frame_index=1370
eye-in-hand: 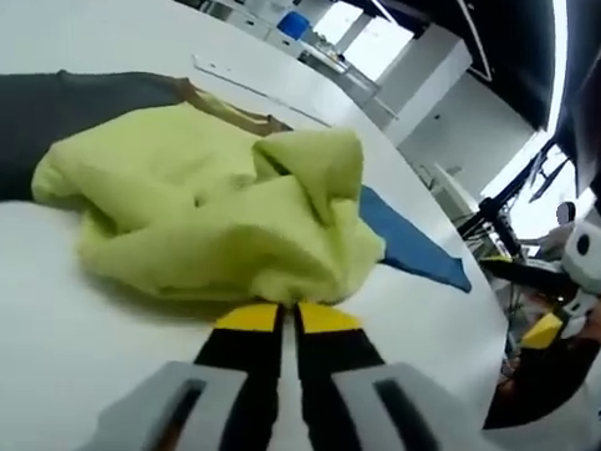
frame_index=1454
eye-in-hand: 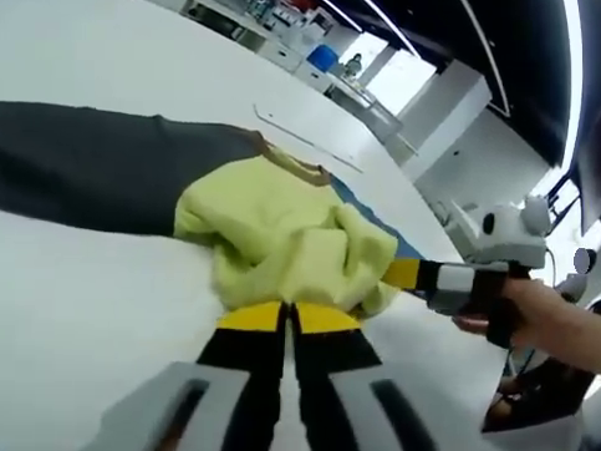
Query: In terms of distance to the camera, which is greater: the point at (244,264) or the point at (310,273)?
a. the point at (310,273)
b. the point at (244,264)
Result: b
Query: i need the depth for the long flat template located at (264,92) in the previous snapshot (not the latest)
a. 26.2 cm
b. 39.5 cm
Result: b
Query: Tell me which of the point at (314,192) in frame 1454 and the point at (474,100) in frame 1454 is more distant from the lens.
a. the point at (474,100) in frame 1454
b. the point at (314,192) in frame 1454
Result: a
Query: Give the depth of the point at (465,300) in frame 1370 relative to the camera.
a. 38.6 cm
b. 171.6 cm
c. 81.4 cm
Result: a
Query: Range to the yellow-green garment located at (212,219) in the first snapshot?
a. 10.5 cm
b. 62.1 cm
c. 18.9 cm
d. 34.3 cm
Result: a
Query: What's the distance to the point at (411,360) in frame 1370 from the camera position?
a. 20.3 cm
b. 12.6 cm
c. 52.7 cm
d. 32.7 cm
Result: a
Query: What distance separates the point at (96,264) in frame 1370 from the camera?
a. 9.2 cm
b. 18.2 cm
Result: a
